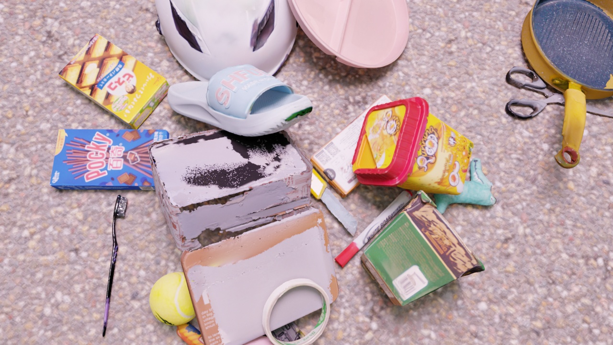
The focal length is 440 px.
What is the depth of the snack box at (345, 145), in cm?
64.3
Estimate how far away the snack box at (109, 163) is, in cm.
62.8
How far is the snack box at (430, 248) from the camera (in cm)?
55.7
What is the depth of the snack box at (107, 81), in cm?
66.0
